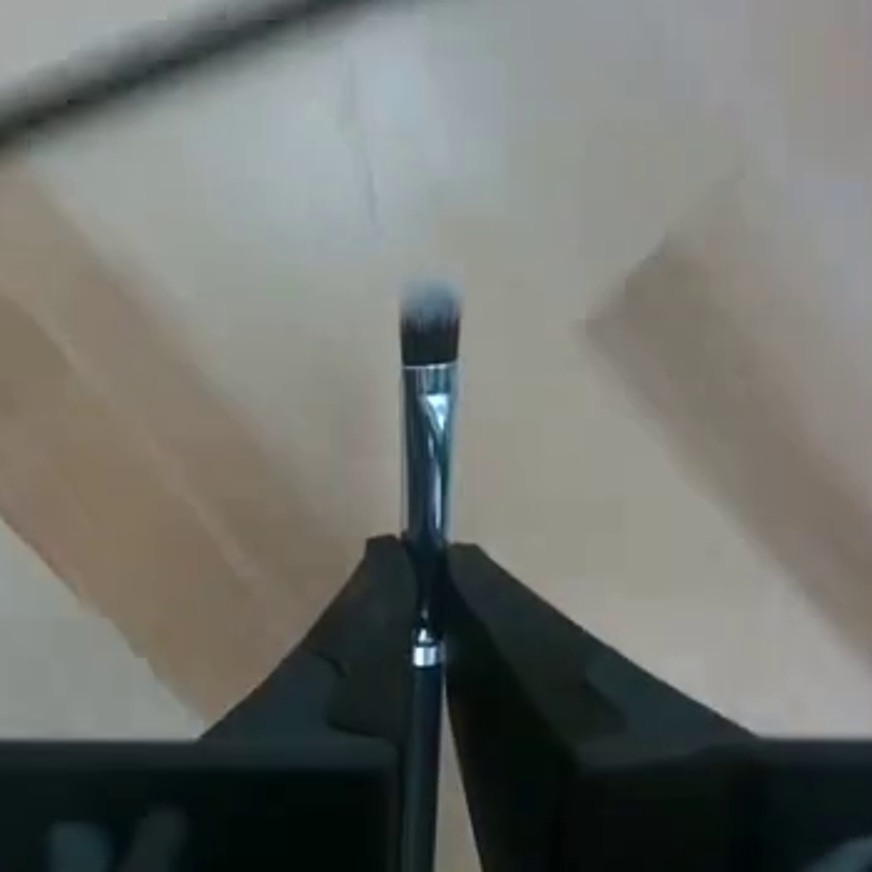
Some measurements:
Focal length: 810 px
Q: TCP to the thin dark brush, side/vertical/depth components? Measure in cm.
A: right by 0.3cm; up by 2.8cm; forward by 3.8cm
